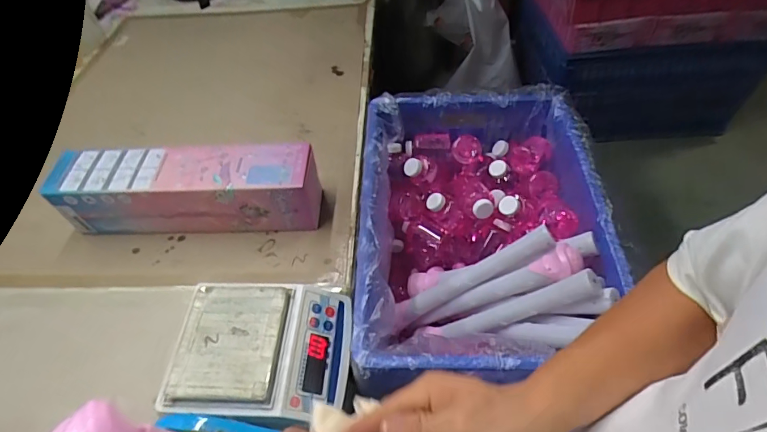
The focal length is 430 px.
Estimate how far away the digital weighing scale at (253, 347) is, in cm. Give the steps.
Opposite edges: (169, 362), (350, 360)
Physical size: about 24.0 cm
Size in pixels = sqrt((350 - 169)^2 + (362 - 360)^2) = 181 px
Depth = focal length * physical size / size in pixels = 430 * 24.0 / 181 = 57.0 cm
